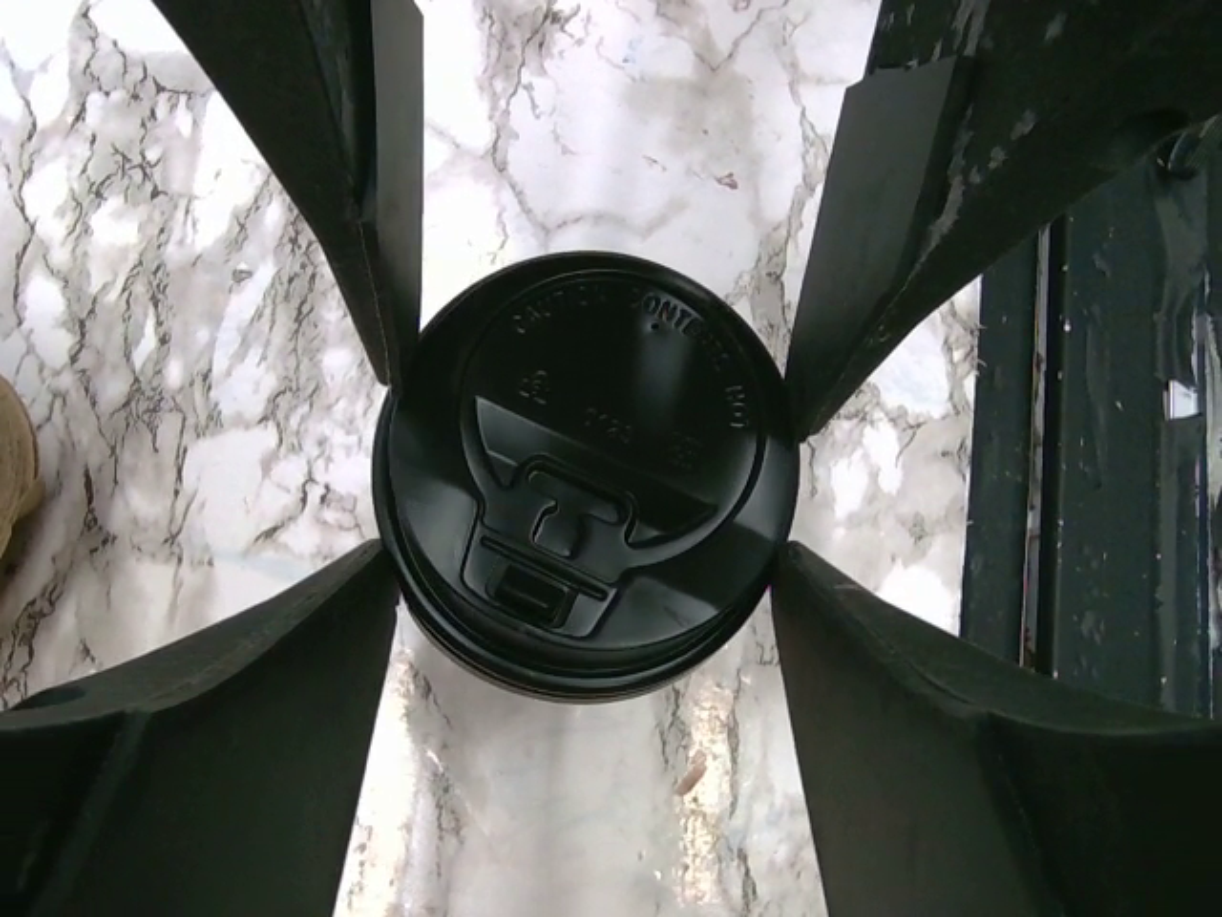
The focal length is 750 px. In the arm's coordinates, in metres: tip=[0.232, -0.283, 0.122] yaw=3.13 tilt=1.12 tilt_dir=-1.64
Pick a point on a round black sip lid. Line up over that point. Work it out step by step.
Round black sip lid: at (587, 453)
Where the gripper would land: (584, 561)
Error right in the image ≈ 0.000 m
Error up in the image ≈ 0.018 m
Image right, in the arm's axes = (cos(yaw), sin(yaw)) = (cos(3.13), sin(3.13)) = (-1.000, 0.012)
Image up, in the arm's axes = (-sin(yaw), cos(yaw)) = (-0.012, -1.000)
Move = error right × image right + error up × image up = 0.000 × (-1.000, 0.012) + 0.018 × (-0.012, -1.000) = (0.000, -0.018) m
New position = tip + move = (0.232, -0.283) + (0.000, -0.018) = (0.232, -0.301) m
Length of the move = √(0.000² + (-0.018)²) = 0.018 m
Lined up to begin with (within 0.02 m)? 0.018 < 0.02, so yes
